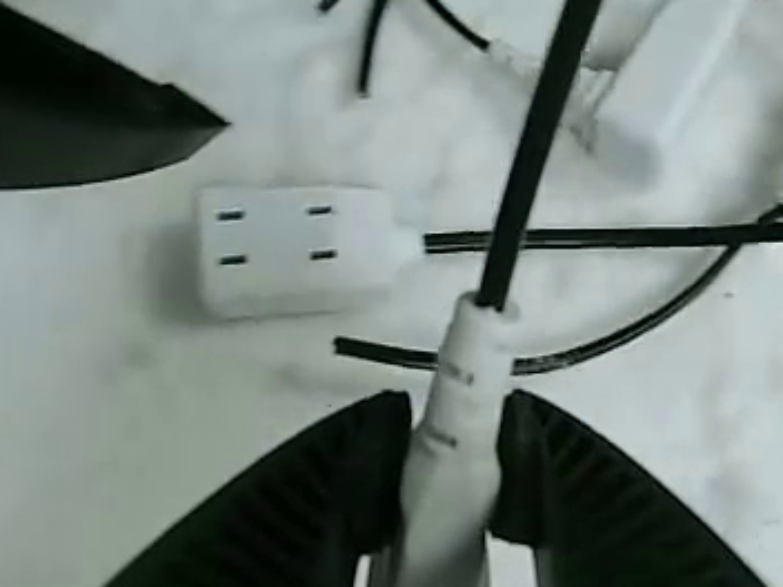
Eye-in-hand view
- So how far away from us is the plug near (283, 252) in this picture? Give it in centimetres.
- 25.2 cm
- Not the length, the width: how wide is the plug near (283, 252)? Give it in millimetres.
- 32 mm
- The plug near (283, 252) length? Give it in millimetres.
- 56 mm
